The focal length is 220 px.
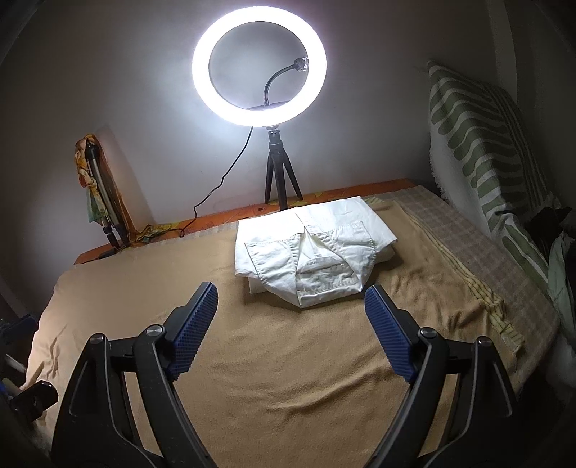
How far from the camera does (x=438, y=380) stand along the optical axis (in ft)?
0.158

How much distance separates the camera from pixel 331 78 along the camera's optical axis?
0.441 meters

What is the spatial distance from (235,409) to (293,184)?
0.498 meters

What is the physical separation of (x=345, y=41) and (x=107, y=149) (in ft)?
2.100

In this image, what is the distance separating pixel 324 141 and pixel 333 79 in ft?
0.557

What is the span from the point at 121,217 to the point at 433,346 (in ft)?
2.166

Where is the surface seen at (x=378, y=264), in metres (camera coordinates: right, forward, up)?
(0.153, 0.355, -0.063)

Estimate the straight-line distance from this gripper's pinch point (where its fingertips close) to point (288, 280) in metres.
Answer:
0.187

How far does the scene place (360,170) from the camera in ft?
2.038

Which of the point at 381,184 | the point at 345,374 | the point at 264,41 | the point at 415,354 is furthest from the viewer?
the point at 381,184

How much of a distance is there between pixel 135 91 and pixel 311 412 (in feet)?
2.149

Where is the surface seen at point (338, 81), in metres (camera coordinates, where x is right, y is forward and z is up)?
(0.119, 0.448, 0.354)

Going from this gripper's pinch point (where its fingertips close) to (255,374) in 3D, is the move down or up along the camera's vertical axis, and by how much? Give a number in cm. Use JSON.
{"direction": "down", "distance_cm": 15.0}

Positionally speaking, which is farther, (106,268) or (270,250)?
(106,268)

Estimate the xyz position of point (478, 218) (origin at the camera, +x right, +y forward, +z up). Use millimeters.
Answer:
(526, 448, 24)

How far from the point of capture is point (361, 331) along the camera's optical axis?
0.262 meters

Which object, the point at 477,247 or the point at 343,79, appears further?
the point at 343,79

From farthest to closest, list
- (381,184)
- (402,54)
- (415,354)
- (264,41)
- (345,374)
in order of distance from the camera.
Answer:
(381,184)
(402,54)
(264,41)
(345,374)
(415,354)

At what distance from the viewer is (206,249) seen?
468 mm

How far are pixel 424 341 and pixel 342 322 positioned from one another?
23.1 centimetres

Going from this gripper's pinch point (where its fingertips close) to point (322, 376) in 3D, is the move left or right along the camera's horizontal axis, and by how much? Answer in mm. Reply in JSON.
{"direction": "right", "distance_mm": 39}

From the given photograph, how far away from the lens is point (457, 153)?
0.489 meters

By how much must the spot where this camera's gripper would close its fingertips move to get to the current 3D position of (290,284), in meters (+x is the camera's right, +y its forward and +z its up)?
(0.000, 0.179, -0.045)

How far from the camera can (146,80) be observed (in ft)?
1.099

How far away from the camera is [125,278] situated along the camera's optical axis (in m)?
0.417

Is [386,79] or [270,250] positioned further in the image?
[386,79]

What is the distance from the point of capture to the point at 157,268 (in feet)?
1.461
